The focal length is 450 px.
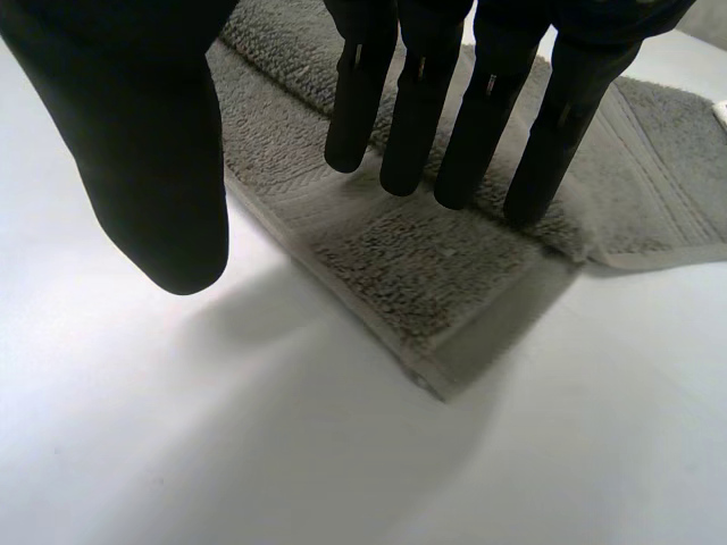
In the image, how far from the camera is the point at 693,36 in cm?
51.9
